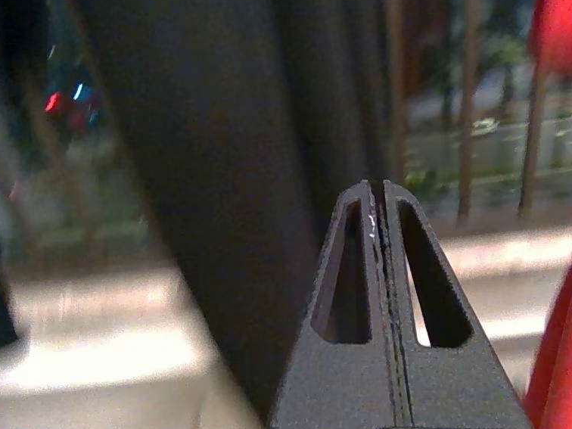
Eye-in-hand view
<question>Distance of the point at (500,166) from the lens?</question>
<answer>970 millimeters.</answer>
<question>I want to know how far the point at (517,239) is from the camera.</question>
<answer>998 millimeters.</answer>
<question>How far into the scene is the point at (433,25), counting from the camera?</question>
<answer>870 millimeters.</answer>
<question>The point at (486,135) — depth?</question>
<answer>951 millimeters.</answer>
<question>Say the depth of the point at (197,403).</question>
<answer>1148 millimeters.</answer>
